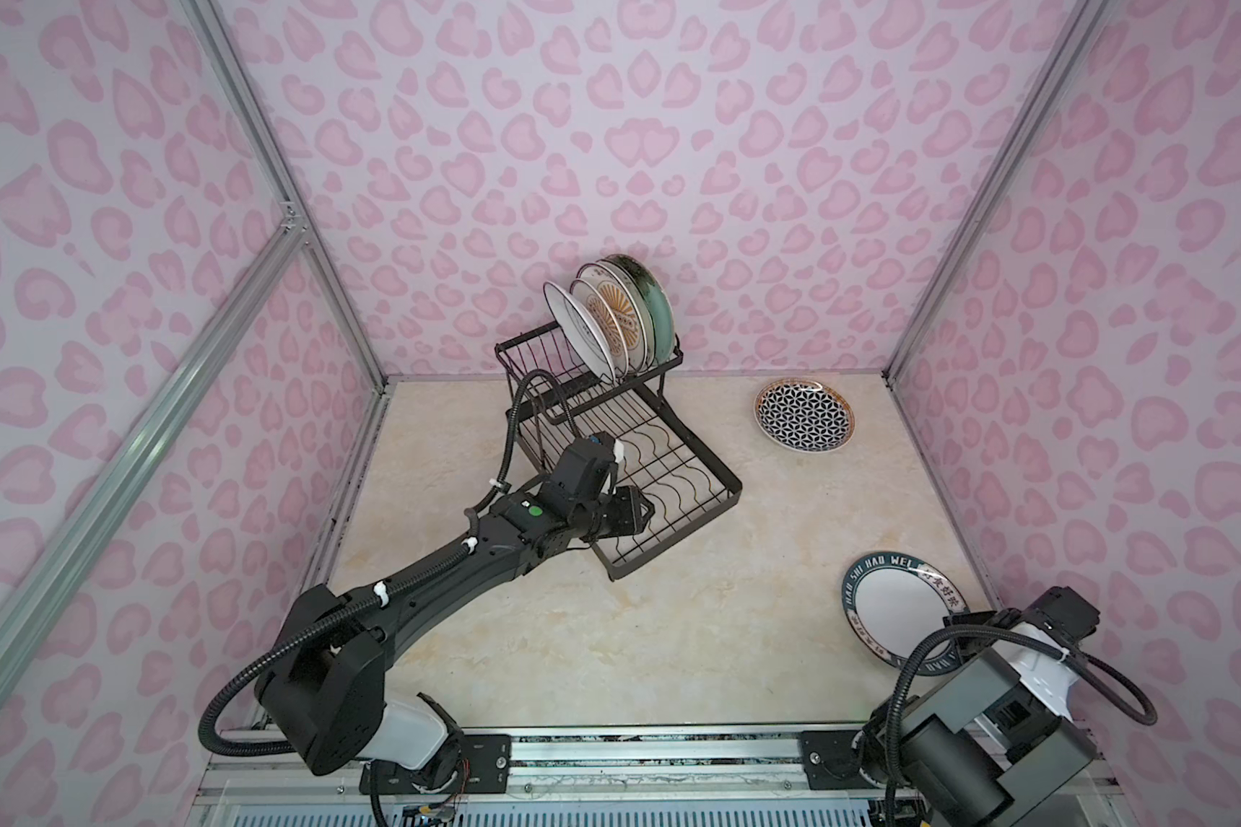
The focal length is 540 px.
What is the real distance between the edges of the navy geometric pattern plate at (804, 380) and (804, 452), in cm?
17.3
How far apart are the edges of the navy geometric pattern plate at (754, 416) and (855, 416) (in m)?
0.203
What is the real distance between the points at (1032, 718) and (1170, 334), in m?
0.547
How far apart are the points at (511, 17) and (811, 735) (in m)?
1.101
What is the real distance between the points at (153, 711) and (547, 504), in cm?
56.4
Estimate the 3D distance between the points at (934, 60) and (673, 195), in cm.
42.1
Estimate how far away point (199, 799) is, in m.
0.734
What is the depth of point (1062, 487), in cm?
82.9
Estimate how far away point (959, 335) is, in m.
1.060
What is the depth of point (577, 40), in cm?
78.6
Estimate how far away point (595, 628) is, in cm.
87.6
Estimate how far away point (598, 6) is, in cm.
75.3
